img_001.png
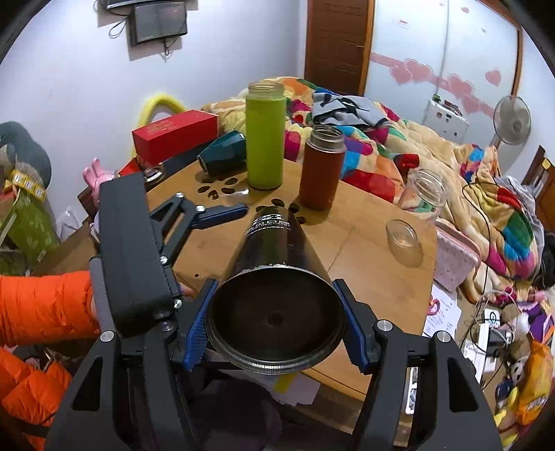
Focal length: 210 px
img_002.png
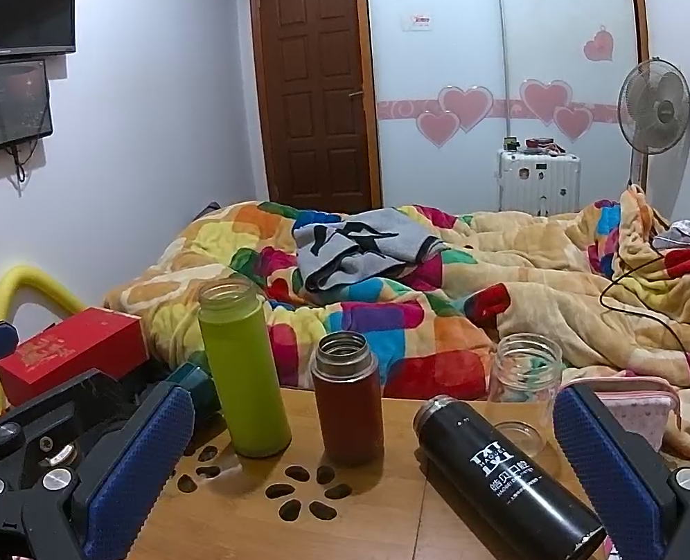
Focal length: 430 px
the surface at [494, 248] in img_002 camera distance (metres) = 1.11
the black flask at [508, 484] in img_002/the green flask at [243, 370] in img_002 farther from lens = green flask
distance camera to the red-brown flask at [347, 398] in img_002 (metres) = 0.36
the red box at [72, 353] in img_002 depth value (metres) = 0.61
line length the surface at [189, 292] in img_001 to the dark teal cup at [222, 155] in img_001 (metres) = 0.25
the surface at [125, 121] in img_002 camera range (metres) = 1.71
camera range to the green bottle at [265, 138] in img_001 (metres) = 0.30
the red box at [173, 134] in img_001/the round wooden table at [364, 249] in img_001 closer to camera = round wooden table
